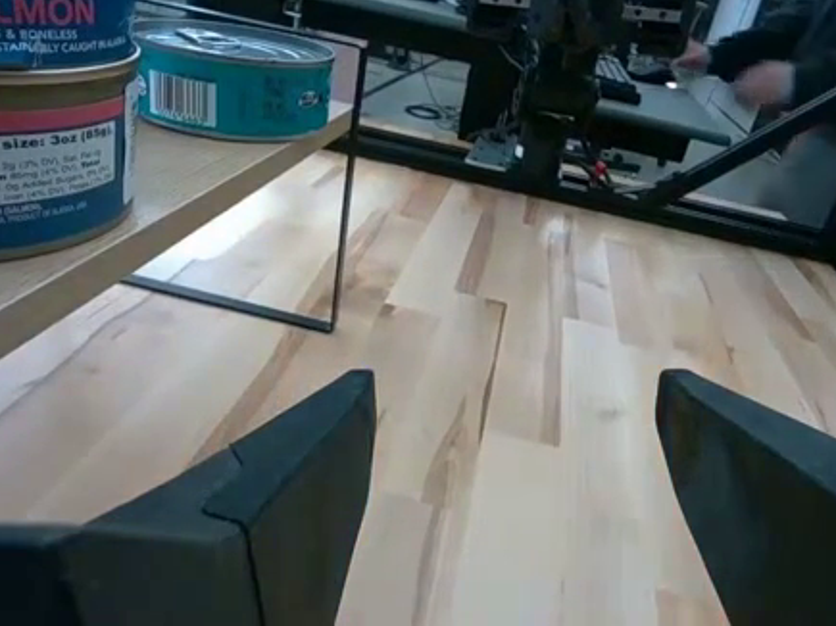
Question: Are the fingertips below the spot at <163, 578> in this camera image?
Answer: No.

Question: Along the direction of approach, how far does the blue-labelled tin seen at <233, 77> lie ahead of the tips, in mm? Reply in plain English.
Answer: In the gripper's forward direction, the gap from the tips to the blue-labelled tin seen at <233, 77> measures 153 mm.

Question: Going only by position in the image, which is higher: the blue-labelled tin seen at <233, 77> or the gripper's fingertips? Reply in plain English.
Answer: In the image, the blue-labelled tin seen at <233, 77> appears higher than the gripper's fingertips.

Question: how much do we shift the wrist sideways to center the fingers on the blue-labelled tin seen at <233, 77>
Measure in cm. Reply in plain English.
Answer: Seen from the wrist camera, the blue-labelled tin seen at <233, 77> is offset from the fingertips by 9.8 cm to the left.

